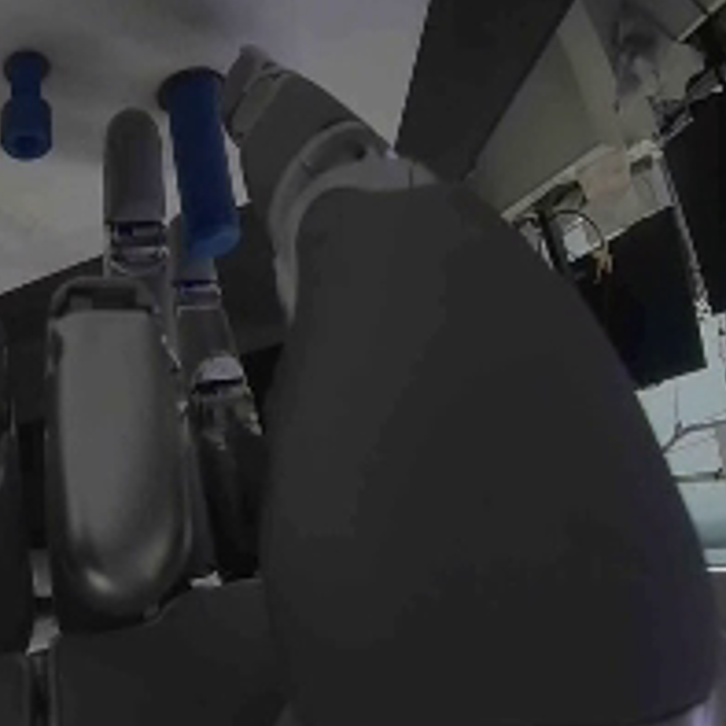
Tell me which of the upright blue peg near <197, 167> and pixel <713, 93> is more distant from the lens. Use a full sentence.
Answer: Depth comparison of the upright blue peg near <197, 167> and pixel <713, 93>: the farther is pixel <713, 93>.
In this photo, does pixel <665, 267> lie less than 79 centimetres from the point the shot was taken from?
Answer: No.
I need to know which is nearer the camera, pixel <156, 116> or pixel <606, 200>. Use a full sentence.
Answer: Of pixel <156, 116> and pixel <606, 200>, the lower depth value goes to pixel <156, 116>.
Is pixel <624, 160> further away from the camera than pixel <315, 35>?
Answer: Yes.
